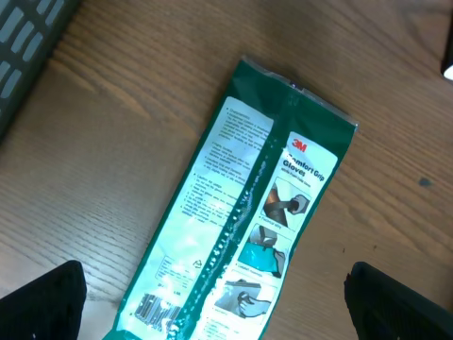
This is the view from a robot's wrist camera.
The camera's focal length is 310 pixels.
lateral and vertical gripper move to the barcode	left 5.1 centimetres, then down 16.8 centimetres
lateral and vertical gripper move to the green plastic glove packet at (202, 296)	left 1.0 centimetres, then down 15.5 centimetres
